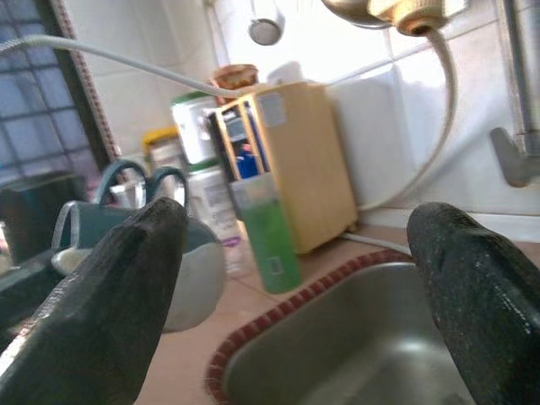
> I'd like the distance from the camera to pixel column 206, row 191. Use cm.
80.4
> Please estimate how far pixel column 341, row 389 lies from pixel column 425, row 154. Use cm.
36.6
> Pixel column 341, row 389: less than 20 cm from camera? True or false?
False
